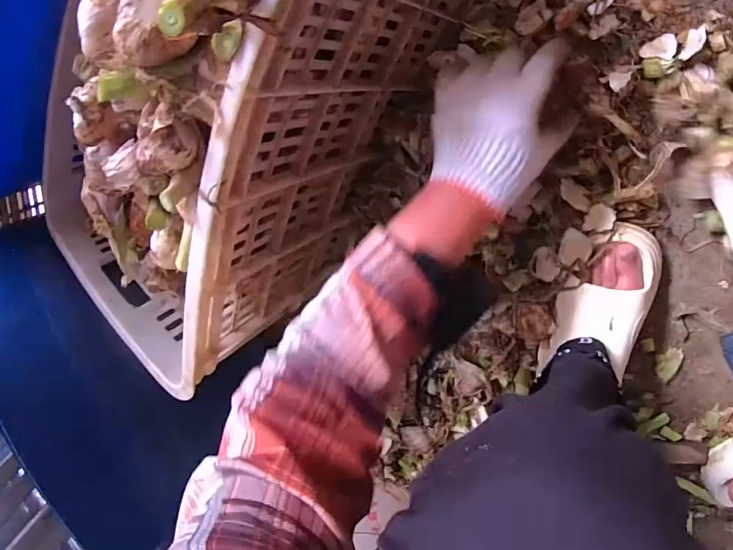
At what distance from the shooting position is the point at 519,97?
1.029 ft

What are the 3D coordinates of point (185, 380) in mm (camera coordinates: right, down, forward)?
(-181, 96, 416)

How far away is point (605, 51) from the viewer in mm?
373

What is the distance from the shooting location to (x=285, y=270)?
50.9 cm

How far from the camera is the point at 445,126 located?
0.34 metres

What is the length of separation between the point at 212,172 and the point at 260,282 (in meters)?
0.20

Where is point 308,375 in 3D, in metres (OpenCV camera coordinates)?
(-0.040, 0.062, 0.295)

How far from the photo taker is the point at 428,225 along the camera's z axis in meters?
0.32

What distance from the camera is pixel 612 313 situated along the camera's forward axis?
1.308 feet

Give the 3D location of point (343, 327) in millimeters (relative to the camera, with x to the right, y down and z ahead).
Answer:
(-16, 34, 304)

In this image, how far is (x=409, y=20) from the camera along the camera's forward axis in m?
0.38

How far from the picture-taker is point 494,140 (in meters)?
0.32

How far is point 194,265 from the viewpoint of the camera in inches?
13.45
